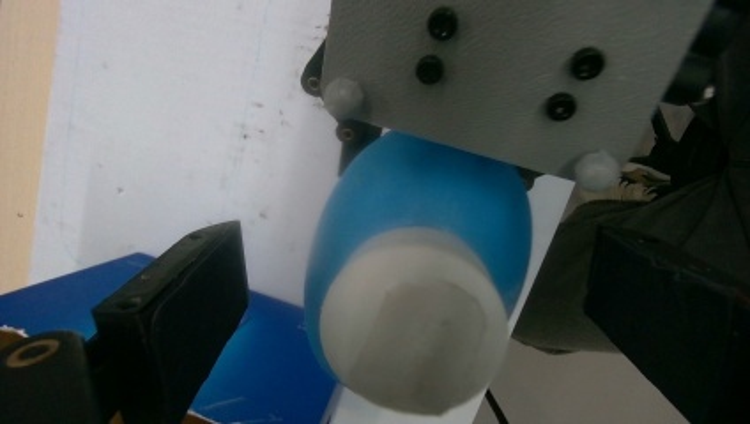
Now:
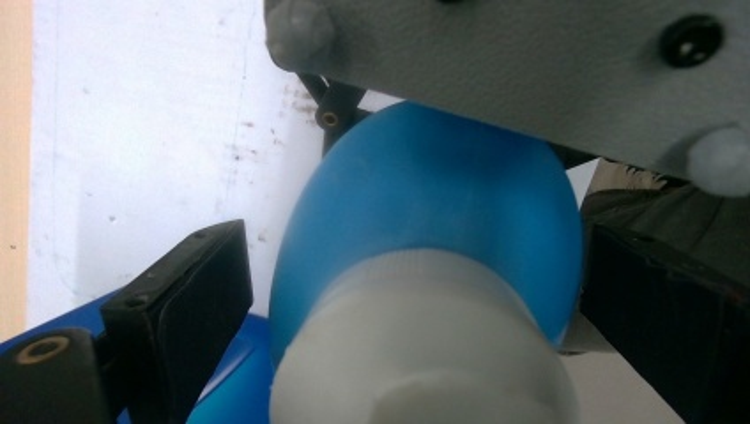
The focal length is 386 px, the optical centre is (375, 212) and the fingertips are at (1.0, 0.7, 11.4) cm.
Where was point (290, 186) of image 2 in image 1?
[296, 166]
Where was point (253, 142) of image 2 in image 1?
[262, 122]
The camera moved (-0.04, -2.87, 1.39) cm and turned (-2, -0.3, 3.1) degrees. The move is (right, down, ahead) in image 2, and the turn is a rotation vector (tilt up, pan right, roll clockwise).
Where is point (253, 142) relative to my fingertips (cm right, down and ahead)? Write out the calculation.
Same point in image 1: (262, 122)
Lens distortion: small
With the camera's turn undone = (262, 122) rotated by (2, 0.3, -3.1) degrees = (258, 114)
Shift in y = 114 - 142 = -28 px
Pixels from centre = 114 - 212 = -98 px
Depth = (focal length * move down - pixels from centre * move ahead) / shift = (386 * (-2.87) - (-98) * 1.39) / (-28) = (-1107.82 - (-136.22)) / (-28) = -971.6 / (-28) = 34.7 cm
Right of the camera = (x - centre x) * depth / focal length = (253 - 375) * 34.7 / 386 = -11.0 cm
Down from the camera = (y - centre y) * depth / focal length = (142 - 212) * 34.7 / 386 = -6.3 cm
From the fingertips = (right, down, depth) - fingertips = (-11.0, -6.3, 34.7) - (1.0, 0.7, 11.4) = (-12.0, -7.0, 23.3) cm
Would closing now pinch that exact spot? no
